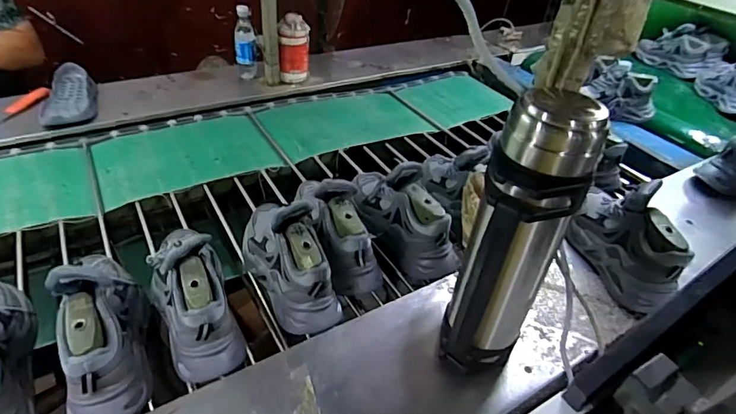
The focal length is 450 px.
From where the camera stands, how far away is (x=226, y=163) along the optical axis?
1.077 meters

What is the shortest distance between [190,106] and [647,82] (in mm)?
1322

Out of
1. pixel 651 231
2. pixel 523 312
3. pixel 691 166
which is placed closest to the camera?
pixel 523 312

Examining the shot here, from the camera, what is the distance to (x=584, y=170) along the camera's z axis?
0.480 metres

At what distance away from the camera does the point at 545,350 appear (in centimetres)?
70.5

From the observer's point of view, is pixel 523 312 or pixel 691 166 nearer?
pixel 523 312

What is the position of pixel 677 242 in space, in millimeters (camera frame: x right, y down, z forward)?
(501, 57, 727)

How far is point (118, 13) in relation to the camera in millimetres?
2237

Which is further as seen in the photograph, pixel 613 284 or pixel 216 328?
pixel 613 284

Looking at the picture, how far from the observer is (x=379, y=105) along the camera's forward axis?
1.421 meters

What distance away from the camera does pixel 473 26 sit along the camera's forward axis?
0.403 metres

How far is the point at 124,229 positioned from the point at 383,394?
100.2 cm

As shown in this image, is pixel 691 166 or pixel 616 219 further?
pixel 691 166

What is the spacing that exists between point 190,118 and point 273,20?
35.7 centimetres

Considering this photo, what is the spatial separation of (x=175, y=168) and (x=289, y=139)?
0.299m

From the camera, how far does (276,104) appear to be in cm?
133.5

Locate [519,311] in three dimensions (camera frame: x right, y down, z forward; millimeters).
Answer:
(212, 147, 632)

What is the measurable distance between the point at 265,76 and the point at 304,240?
2.640ft

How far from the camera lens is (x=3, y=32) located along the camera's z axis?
122.6 cm

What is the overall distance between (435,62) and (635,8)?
1.224 m

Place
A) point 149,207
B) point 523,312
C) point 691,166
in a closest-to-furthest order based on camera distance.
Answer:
point 523,312
point 691,166
point 149,207

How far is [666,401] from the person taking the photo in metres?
0.424

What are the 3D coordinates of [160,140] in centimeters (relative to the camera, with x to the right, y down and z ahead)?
(-52.4, -16.7, 113.6)
